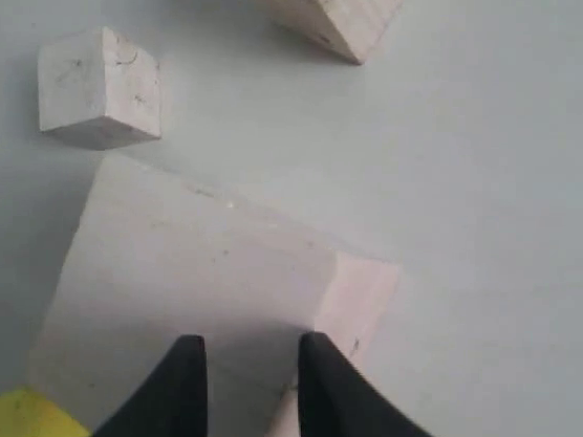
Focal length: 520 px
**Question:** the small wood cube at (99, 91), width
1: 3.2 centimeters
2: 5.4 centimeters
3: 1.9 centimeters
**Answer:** 2

